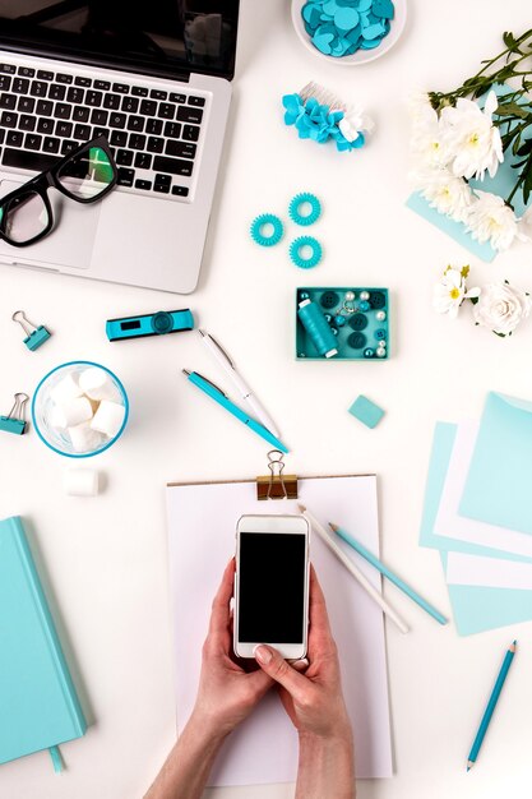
From where the picture was taken, the blue pen with clip near <232, 409> is about 1.2 m away.
Measured end to end, the clipboard near <342, 596> is approximately 0.3 m.
To fit around the clipboard near <342, 596>, the fingers should spread 0.2 m.
